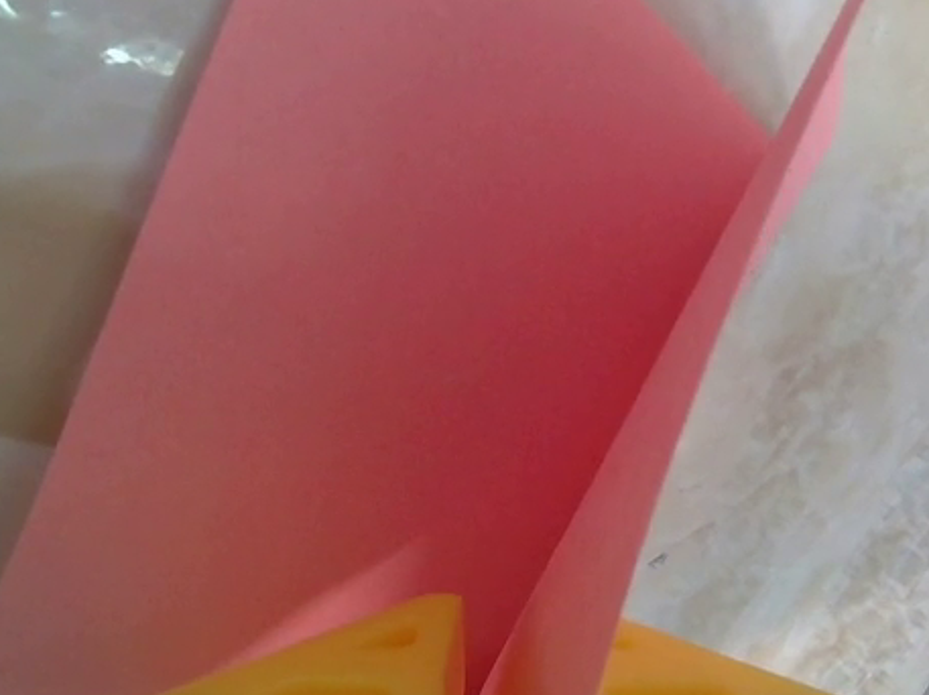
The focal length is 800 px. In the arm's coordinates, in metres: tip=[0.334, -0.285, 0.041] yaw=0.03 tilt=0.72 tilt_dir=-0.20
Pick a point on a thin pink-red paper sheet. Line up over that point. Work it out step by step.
Thin pink-red paper sheet: pixel (462, 214)
Spot straight below the gripper: (385, 517)
Gap right in the picture ≈ 0.016 m
Gap up in the picture ≈ 0.040 m
Picture right, in the arm's axes = (cos(yaw), sin(yaw)) = (cos(0.03), sin(0.03)) = (1.000, 0.030)
Picture up, in the arm's axes = (-sin(yaw), cos(yaw)) = (-0.030, 1.000)
Move = gap right × picture right + gap up × picture up = 0.016 × (1.000, 0.030) + 0.040 × (-0.030, 1.000) = (0.015, 0.040) m
Target = tip + move = (0.334, -0.285) + (0.015, 0.040) = (0.349, -0.245) m
Length of the move = √(0.015² + 0.040²) = 0.043 m
Lined up before the move (within 0.02 m)? 0.043 ≥ 0.02, so no
